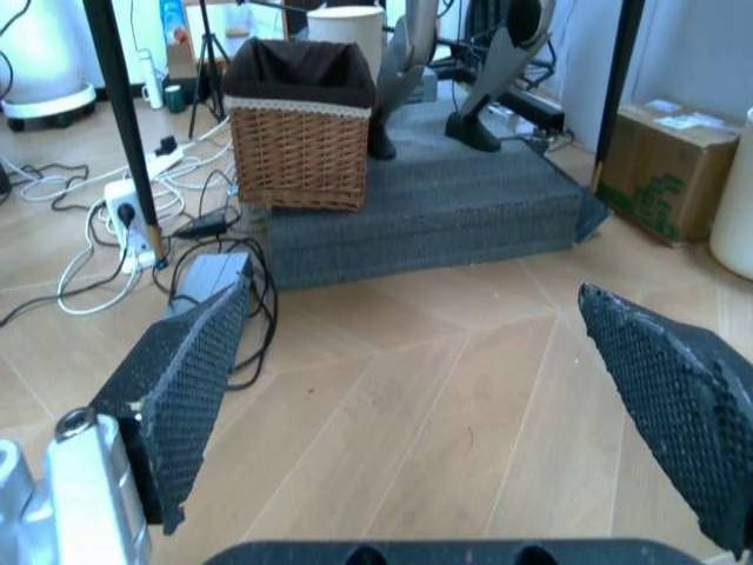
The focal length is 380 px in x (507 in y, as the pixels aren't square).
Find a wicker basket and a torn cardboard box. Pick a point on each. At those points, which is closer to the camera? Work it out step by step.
Wicker basket: at (299, 150), depth: about 84.3 cm
Torn cardboard box: at (671, 155), depth: about 94.7 cm
Comparison: 84.3 < 94.7
Answer: wicker basket
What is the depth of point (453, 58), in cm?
197.7
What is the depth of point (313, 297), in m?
0.892
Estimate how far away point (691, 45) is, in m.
1.065
